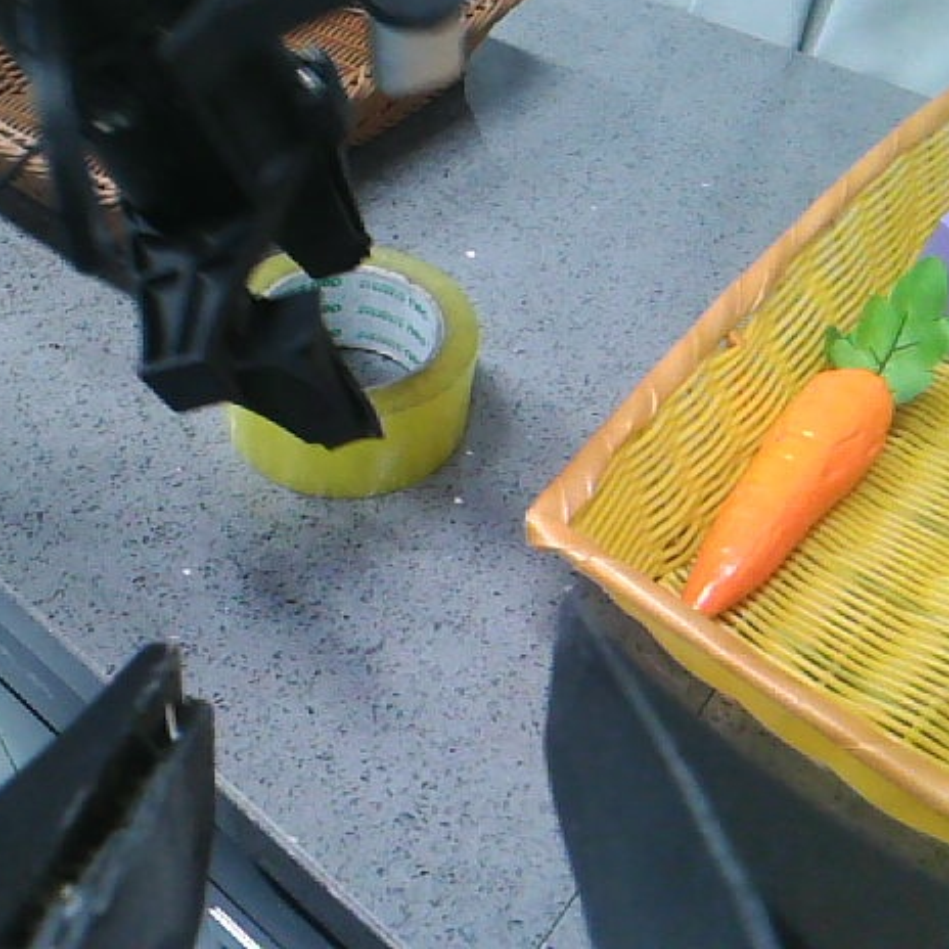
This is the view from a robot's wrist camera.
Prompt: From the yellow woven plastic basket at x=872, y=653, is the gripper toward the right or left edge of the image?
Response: left

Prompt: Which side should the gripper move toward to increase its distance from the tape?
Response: left

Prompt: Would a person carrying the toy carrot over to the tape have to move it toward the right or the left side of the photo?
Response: left

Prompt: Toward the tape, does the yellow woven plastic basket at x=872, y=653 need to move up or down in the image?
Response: up

